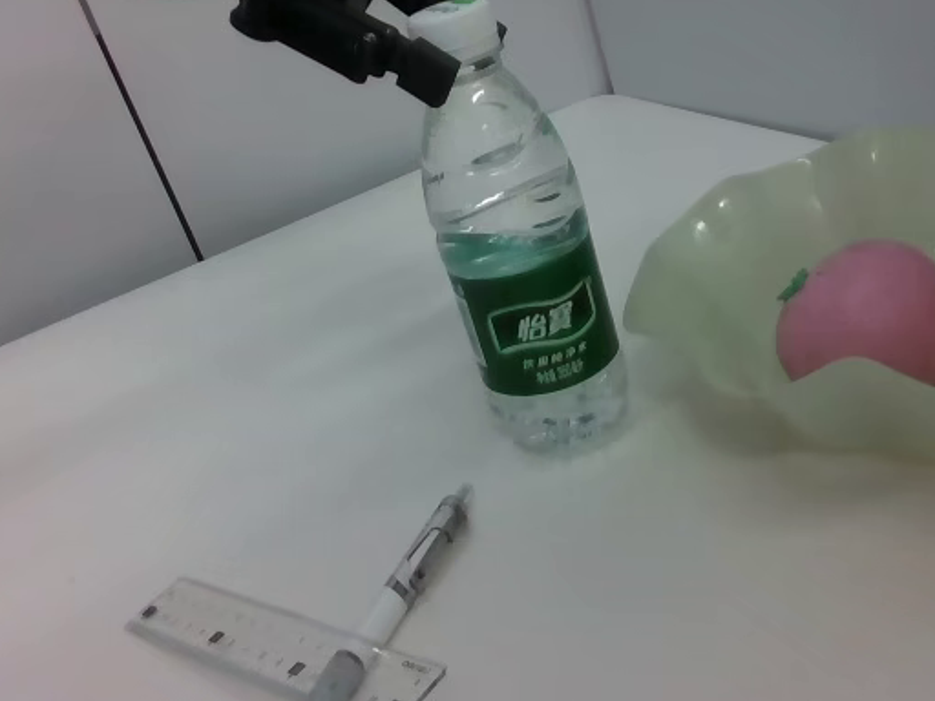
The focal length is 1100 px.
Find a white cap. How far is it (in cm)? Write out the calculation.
Position in the image: (451, 22)
Endpoints: (444, 3), (466, 65)
Apparent span = √((466 − 444)² + (65 − 3)²) = 66 px
Actual span ≈ 2.3 cm
Depth = focal length × actual span / apparent span = 1100 × 2.3 / 66 = 38.3 cm
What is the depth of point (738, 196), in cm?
50.0
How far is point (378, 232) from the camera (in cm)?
75.7
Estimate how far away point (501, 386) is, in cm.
44.3
